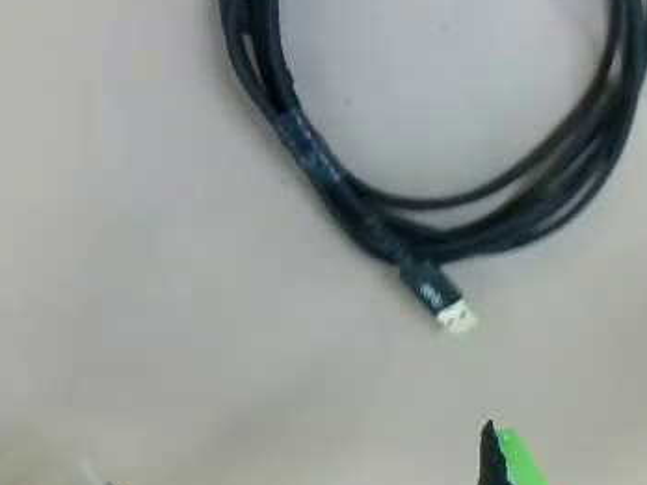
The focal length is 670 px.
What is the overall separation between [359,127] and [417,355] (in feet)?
0.301

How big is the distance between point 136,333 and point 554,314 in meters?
0.168

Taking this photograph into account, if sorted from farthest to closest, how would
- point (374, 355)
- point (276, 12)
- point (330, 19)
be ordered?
1. point (374, 355)
2. point (330, 19)
3. point (276, 12)

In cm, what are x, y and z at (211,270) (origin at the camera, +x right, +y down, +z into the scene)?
(-4.2, 1.0, 24.8)

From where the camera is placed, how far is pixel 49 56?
227 mm

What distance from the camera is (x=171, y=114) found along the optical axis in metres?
0.236

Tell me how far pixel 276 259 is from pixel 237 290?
0.019 m

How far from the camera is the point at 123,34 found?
9.02 inches

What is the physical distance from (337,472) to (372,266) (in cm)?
8.8

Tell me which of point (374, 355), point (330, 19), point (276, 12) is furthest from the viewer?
point (374, 355)

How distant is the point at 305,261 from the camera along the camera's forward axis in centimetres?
25.1

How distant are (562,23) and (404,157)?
85 millimetres

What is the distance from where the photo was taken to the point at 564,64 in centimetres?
24.9

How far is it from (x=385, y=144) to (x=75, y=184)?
0.377 ft

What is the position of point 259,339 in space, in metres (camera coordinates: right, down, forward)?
(-0.024, 0.037, 0.254)

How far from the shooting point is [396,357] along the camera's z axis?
0.858ft

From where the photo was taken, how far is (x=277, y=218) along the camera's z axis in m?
0.247

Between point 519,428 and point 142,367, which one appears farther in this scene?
point 519,428

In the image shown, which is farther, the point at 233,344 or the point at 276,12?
the point at 233,344

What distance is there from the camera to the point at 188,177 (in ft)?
0.790

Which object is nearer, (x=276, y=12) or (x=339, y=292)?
(x=276, y=12)

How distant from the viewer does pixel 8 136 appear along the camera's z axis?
23.0cm

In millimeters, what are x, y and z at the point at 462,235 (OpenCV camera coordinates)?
(51, -3, 246)
